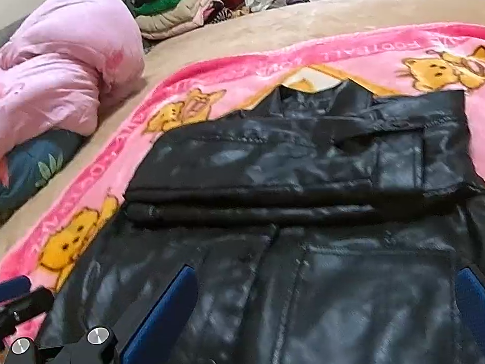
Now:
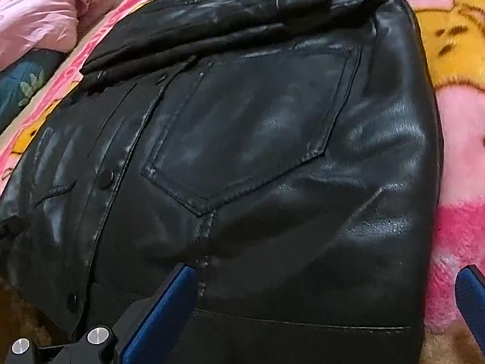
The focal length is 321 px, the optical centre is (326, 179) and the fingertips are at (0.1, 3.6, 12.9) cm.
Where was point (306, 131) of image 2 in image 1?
[439, 359]
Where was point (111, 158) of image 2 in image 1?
[211, 348]
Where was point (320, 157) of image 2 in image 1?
out of view
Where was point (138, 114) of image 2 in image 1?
[231, 298]
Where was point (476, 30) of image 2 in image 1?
out of view
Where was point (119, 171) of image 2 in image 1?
out of view
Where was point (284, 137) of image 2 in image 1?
[419, 362]
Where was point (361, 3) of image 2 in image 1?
[452, 193]
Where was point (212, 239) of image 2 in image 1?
out of view
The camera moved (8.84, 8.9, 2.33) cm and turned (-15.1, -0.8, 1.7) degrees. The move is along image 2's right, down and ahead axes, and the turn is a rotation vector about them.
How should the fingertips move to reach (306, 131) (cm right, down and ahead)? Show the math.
In image 1: (439, 359)
Lens distortion: too large to triangulate
Depth ≈ 17.1 cm
Right of the camera = (x - centre x) × depth / focal length = (306 - 326) × 17.1 / 321 = -1.1 cm
Down from the camera = (y - centre y) × depth / focal length = (131 - 179) × 17.1 / 321 = -2.6 cm
Offset = (right, down, depth) - fingertips = (-1.1, -2.6, 17.1) - (0.1, 3.6, 12.9) = (-1.2, -6.2, 4.2) cm
Between the fingers? no
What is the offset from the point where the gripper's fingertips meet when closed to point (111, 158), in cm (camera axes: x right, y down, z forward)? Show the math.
In image 1: (211, 348)
Lens distortion: too large to triangulate
Depth ≈ 21.5 cm
Right of the camera ≈ -17.2 cm
Down from the camera ≈ -1.7 cm
Offset = (right, down, depth) - fingertips = (-17.2, -1.7, 21.5) - (0.1, 3.6, 12.9) = (-17.3, -5.3, 8.6) cm
Between the fingers? no
